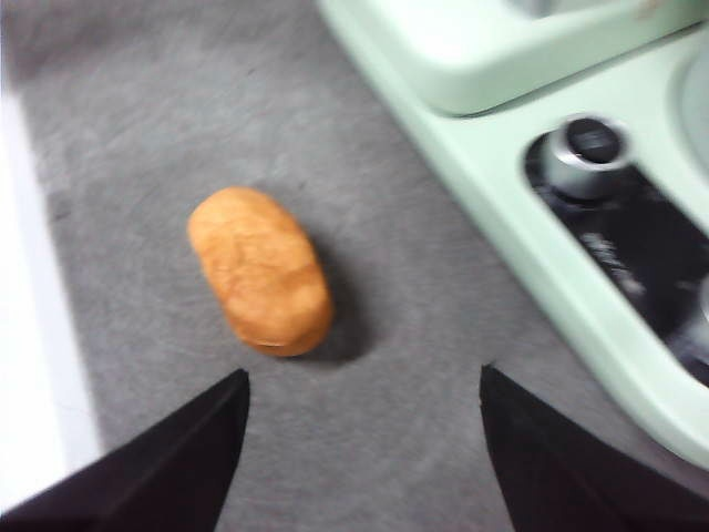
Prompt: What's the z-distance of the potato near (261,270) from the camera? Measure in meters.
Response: 0.223

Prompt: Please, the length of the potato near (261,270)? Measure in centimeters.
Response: 8.9

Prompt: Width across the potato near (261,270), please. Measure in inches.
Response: 1.9

